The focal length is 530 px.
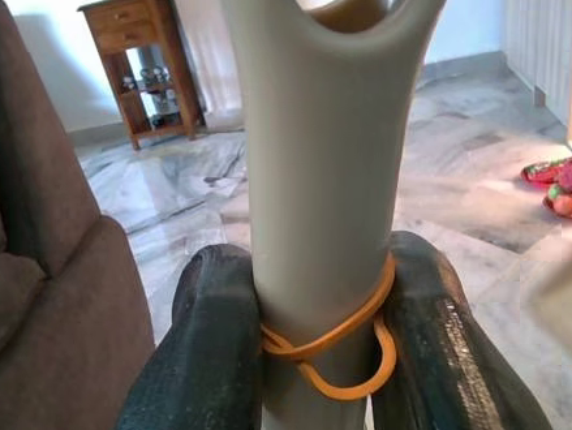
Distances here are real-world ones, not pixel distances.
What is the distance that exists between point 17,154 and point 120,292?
0.283 meters

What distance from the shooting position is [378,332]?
0.073 metres

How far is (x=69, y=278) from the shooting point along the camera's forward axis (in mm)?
808

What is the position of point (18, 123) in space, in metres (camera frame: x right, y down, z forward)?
(-0.401, -0.138, 0.797)

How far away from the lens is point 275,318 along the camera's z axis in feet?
0.253

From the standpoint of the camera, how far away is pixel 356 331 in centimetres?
7.5

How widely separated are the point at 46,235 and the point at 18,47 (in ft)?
0.948

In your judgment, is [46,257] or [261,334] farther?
[46,257]

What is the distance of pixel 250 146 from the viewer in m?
0.068

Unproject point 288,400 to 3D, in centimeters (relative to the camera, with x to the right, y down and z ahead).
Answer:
(0.0, 3.0, 8.5)

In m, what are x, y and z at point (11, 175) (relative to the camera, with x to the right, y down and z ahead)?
(-0.407, -0.059, 0.783)

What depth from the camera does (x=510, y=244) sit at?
1394 millimetres

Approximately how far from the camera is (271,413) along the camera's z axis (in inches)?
3.51

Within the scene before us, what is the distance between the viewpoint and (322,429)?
0.297 ft

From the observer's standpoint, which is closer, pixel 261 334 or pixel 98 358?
pixel 261 334

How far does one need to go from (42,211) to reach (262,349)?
0.813 metres

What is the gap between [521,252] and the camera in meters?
1.357

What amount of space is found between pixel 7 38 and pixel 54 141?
6.37 inches

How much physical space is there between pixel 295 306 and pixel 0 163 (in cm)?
82.4

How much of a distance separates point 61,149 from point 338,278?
0.877 meters
